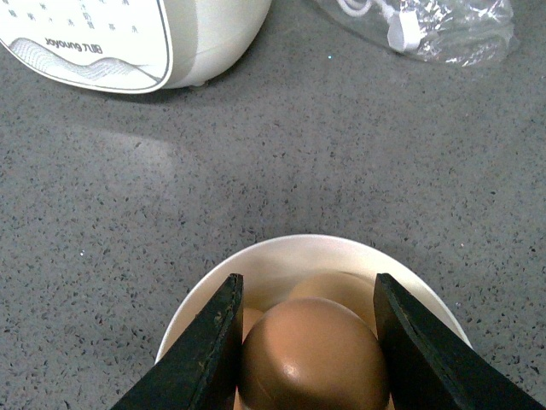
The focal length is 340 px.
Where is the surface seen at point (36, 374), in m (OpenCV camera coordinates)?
(-0.116, 0.081, 0.165)

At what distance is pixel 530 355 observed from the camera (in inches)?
6.49

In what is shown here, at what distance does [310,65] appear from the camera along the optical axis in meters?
0.306

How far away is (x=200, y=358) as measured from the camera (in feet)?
0.217

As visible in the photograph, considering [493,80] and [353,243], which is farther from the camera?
[493,80]

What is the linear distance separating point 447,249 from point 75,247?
22.3 centimetres

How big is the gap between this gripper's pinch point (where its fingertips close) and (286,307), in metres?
0.012

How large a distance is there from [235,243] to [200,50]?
0.139 metres

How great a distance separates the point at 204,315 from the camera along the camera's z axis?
7.8 cm

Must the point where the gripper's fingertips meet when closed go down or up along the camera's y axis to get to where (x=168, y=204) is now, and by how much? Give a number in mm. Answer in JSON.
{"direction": "up", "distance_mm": 26}

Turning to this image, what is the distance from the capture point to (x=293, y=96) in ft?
0.922

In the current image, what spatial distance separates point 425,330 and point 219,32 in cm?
23.4

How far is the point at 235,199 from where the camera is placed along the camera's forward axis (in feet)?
0.729

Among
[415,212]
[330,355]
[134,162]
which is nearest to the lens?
[330,355]

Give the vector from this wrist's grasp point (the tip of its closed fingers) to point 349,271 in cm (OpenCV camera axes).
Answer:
(2.5, 0.4, 4.7)

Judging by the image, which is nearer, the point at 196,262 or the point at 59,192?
the point at 196,262

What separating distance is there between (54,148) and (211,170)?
0.124 meters

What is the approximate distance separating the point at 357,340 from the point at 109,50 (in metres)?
0.237

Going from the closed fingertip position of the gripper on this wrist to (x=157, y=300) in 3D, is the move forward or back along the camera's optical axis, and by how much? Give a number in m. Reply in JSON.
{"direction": "forward", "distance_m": 0.084}

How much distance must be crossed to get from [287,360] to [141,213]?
0.168 meters

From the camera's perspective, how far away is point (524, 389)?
157 mm

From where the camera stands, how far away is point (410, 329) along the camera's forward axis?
0.245ft

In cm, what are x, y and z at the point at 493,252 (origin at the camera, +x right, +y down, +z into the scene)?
(12.8, 2.5, 19.7)

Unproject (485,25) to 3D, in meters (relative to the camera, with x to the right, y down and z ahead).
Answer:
(0.181, -0.158, 0.288)

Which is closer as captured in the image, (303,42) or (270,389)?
(270,389)

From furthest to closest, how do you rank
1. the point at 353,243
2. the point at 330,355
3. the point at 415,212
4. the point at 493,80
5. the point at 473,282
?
the point at 493,80
the point at 415,212
the point at 473,282
the point at 353,243
the point at 330,355

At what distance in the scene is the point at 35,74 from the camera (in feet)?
1.013
